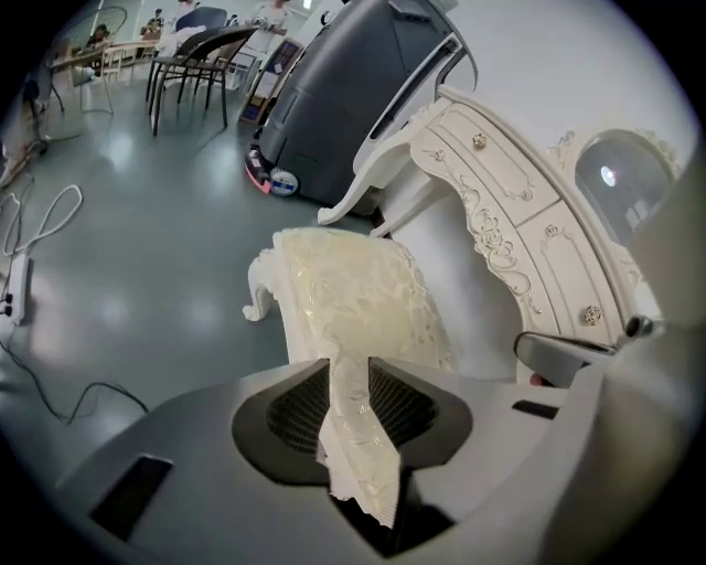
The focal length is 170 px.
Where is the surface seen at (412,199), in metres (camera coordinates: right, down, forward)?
(0.309, -0.423, 0.786)

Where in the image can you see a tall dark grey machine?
(342, 99)

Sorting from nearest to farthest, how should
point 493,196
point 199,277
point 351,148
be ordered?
point 493,196 < point 199,277 < point 351,148

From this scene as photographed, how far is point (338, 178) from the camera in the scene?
28.26 inches

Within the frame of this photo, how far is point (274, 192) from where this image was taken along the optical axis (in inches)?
27.23

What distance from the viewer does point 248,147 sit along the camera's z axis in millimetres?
606

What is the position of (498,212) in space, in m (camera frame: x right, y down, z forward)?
(0.296, -0.139, 0.261)

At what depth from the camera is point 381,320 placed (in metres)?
0.171

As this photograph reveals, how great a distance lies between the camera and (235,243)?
0.518 m

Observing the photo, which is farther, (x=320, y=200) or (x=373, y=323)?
(x=320, y=200)

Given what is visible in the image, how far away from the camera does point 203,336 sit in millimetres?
359

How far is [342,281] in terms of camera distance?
168 mm

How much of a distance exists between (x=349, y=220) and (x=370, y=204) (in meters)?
0.155

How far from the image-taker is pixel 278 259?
0.165 m

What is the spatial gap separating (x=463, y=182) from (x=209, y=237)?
2.541ft

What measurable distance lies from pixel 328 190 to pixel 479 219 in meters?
0.692

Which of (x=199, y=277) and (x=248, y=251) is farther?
(x=248, y=251)

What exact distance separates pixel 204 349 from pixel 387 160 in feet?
2.726
